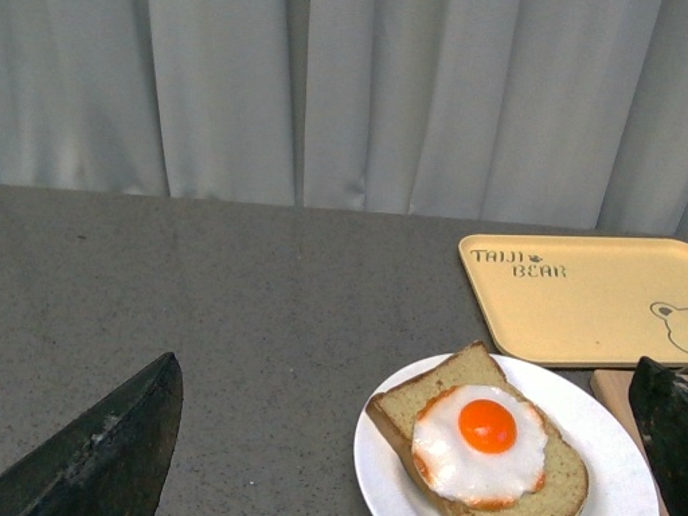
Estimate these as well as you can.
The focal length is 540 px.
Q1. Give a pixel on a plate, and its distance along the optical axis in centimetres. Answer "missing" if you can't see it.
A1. (394, 484), 35.2 centimeters

